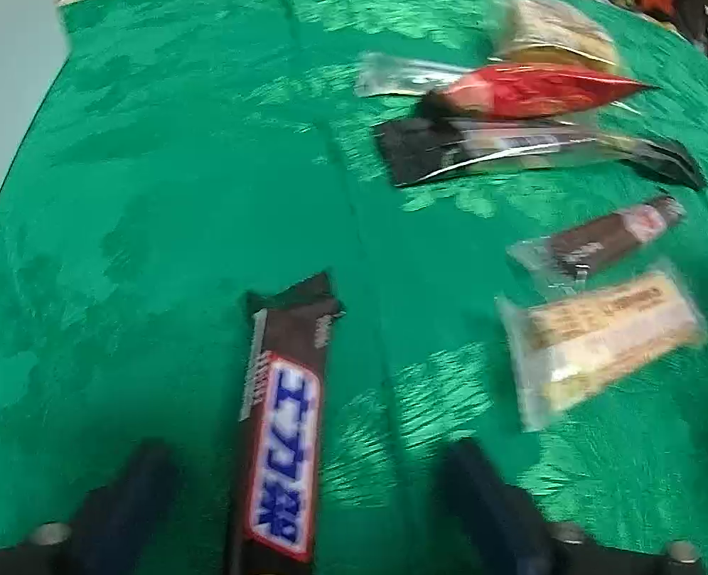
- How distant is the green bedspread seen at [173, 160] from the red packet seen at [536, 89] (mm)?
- Approximately 177 millimeters
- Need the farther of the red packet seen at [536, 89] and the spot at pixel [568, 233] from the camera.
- The red packet seen at [536, 89]
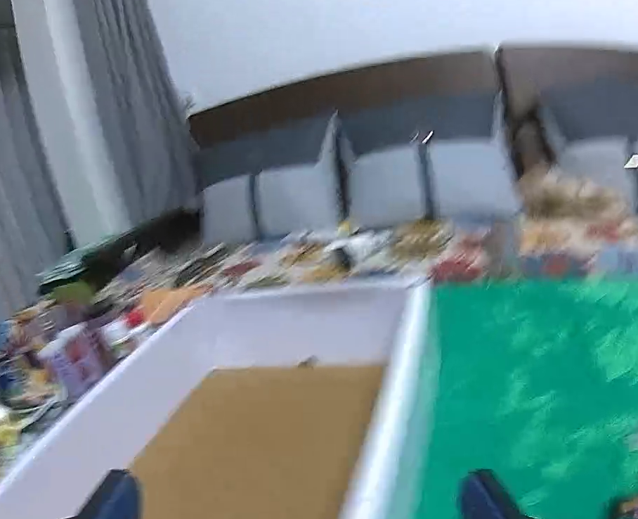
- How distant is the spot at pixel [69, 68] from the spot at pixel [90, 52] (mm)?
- Approximately 119 millimeters
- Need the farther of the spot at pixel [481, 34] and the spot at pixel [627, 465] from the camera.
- The spot at pixel [481, 34]
